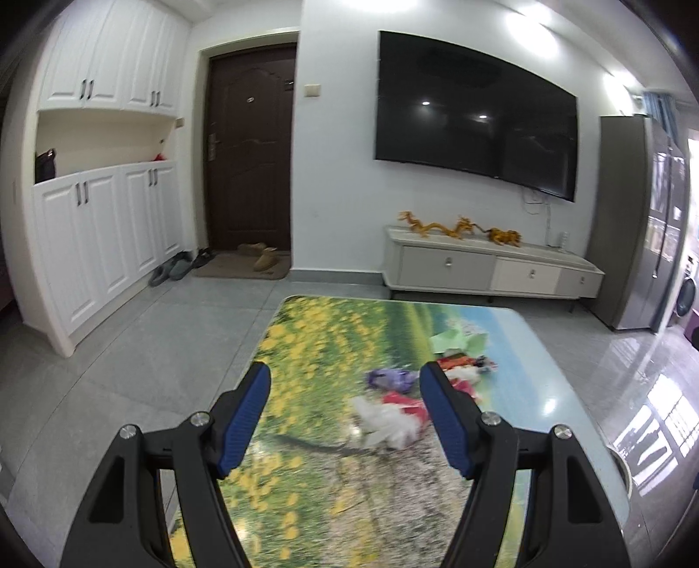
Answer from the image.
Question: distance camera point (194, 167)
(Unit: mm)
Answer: 1854

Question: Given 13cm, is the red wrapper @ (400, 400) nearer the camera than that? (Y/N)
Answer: N.

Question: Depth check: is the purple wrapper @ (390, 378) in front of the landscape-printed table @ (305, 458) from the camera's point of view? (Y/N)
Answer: N.

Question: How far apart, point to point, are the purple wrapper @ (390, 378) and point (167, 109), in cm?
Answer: 243.8

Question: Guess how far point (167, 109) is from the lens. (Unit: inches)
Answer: 55.8

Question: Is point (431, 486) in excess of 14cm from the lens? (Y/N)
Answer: Y.

